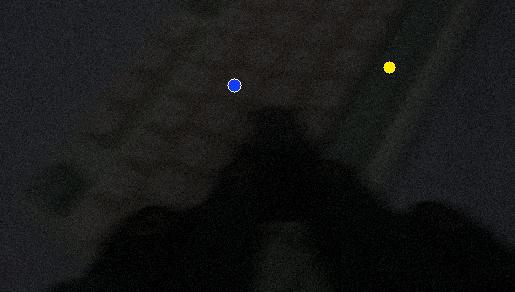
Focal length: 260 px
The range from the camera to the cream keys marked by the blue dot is 5 inches.
